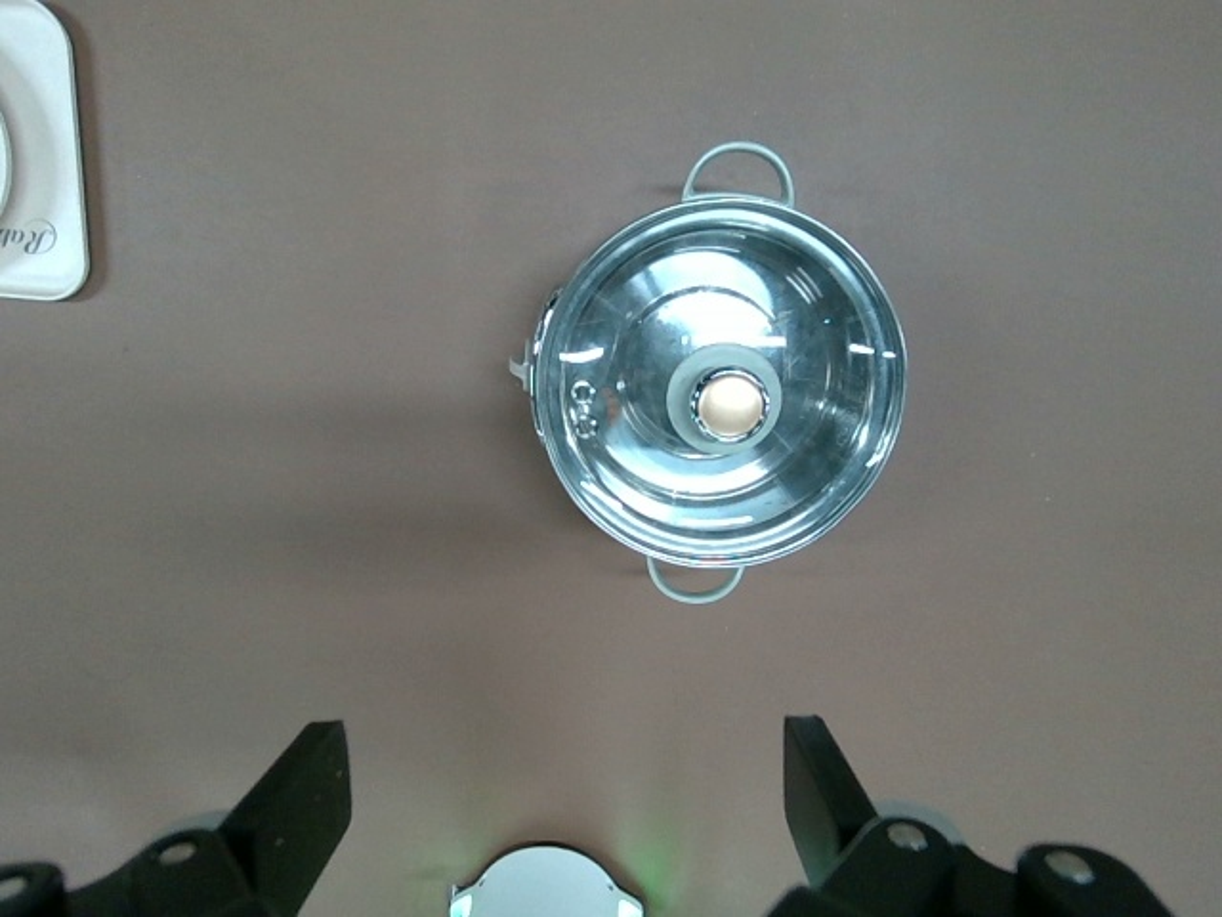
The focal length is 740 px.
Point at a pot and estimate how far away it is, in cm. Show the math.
Location: (711, 373)
Opposite edges: (580, 508), (861, 258)
Size in the image = sqrt((861 - 580)^2 + (508 - 258)^2) = 376 px
Physical size ≈ 24.3 cm
Distance from the camera = focal length * physical size / size in the image = 740 * 24.3 / 376 = 47.8 cm
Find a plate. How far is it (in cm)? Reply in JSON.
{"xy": [44, 249], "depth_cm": 58.3}
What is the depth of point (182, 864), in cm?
10.0
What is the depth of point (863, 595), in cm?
65.1
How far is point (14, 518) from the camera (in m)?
0.641
